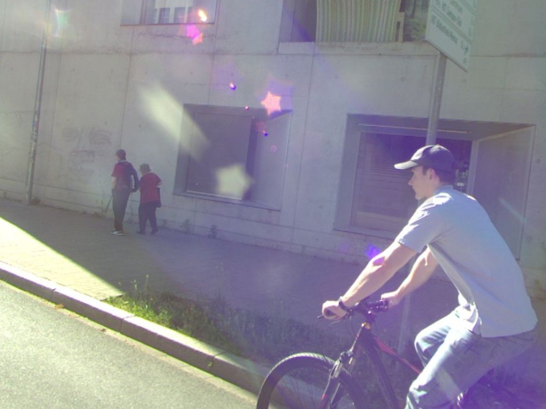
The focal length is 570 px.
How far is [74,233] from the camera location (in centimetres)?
1076

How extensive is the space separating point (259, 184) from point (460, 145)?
427 centimetres

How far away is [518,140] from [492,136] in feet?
1.62

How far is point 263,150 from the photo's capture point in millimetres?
11882

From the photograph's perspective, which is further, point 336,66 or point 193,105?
point 193,105

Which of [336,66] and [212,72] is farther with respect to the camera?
[212,72]

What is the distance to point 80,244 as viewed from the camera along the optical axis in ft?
31.6

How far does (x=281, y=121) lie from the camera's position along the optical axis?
11.3 meters

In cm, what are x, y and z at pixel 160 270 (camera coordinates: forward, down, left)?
(815, 90, 159)

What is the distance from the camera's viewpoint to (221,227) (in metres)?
11.9

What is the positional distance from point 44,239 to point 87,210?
4265 mm

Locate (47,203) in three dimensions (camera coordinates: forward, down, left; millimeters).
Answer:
(14570, -38, 5670)

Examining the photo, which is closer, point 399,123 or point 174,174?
point 399,123

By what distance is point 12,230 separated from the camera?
10.4 metres

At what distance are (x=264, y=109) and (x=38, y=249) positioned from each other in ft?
16.2

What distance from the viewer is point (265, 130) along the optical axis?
1185cm

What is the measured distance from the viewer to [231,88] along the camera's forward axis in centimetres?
1184

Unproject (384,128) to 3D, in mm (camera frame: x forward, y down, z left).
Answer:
(10513, -1384, -2110)

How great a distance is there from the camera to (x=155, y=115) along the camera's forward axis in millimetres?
12868

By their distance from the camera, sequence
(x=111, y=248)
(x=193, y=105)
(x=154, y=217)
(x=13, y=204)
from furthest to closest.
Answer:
(x=13, y=204), (x=193, y=105), (x=154, y=217), (x=111, y=248)

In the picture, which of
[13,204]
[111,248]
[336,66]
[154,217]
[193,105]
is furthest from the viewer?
[13,204]

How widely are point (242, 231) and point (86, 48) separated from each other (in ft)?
20.6

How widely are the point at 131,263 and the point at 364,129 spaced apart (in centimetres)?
500
